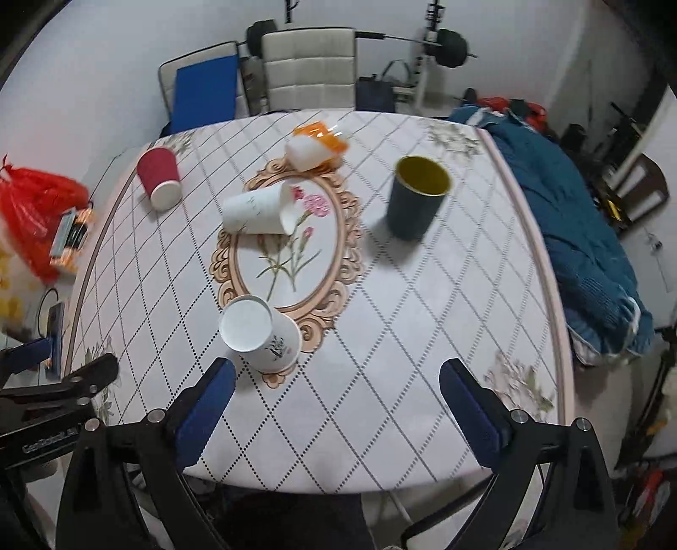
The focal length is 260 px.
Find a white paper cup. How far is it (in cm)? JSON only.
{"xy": [266, 336], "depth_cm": 22.8}
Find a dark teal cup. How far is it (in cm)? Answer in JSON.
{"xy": [422, 184], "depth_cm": 30.7}
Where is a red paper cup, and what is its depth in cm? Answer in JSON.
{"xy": [156, 169], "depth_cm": 35.5}
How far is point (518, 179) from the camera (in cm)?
96.7
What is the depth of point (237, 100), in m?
0.875
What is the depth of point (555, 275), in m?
0.788
